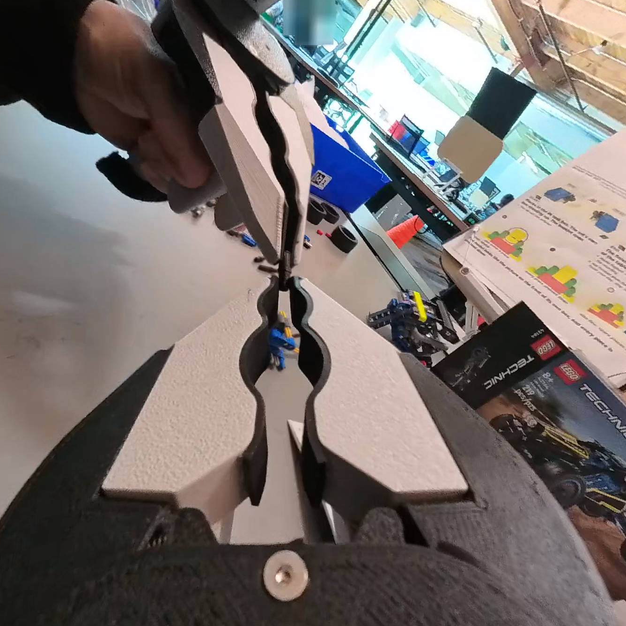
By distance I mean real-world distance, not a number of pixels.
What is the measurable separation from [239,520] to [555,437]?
339 mm

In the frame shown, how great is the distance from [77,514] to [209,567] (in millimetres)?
25

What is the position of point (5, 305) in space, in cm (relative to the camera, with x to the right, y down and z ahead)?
(-16.3, -0.4, 18.7)

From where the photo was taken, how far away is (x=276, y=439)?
9.95 inches

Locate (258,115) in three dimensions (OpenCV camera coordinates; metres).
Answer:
(-0.028, -0.096, 0.182)

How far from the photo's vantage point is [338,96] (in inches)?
135.68

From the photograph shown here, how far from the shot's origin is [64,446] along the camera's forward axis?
0.067m

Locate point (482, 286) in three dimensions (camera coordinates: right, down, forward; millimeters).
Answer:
(231, -37, 544)

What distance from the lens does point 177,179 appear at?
0.575 feet

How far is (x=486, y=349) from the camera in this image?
446mm

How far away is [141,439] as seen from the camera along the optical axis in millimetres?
69

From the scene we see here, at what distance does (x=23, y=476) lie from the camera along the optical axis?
145 millimetres

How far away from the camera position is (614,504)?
1.184 ft

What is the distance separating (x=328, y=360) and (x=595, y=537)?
42.1 centimetres

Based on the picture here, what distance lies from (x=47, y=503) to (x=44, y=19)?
0.805 feet

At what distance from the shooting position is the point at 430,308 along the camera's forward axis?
475 millimetres
